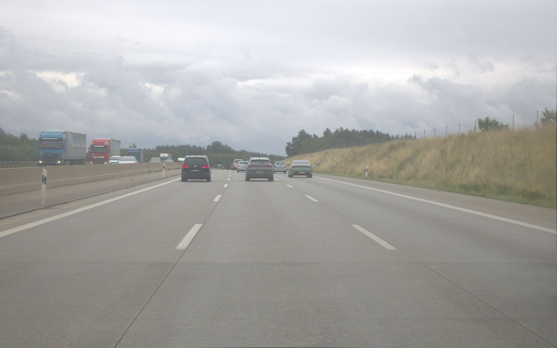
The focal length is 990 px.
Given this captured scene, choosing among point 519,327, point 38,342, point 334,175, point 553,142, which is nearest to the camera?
point 38,342

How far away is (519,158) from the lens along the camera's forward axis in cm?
5448

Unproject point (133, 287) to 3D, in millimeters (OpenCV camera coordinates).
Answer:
(-1663, 1354, 11574)

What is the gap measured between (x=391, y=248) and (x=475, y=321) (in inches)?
286

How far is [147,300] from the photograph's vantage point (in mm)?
10546

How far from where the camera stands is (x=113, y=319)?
30.6 feet

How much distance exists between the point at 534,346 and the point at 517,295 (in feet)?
9.54

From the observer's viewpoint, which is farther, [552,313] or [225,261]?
[225,261]

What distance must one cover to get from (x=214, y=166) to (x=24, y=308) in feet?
169

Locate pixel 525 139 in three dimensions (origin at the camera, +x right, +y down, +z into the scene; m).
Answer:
(15.02, -1.85, 60.00)

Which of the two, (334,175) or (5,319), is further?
(334,175)

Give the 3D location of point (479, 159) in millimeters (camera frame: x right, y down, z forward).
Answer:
(13008, -734, 63725)

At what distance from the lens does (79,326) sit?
891 cm

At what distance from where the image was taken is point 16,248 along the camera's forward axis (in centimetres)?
1607

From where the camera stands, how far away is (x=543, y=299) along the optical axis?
11.0m

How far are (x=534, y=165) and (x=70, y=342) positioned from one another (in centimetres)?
4609

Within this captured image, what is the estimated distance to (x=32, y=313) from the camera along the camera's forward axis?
9.61m

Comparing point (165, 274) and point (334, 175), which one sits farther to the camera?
point (334, 175)

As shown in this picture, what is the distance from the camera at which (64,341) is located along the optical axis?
27.1 feet

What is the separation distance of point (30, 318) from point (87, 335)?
117 centimetres

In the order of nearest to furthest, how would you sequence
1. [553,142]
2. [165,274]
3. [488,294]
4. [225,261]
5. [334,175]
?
[488,294] < [165,274] < [225,261] < [553,142] < [334,175]

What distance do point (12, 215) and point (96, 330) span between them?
16.6 m

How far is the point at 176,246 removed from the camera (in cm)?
1677
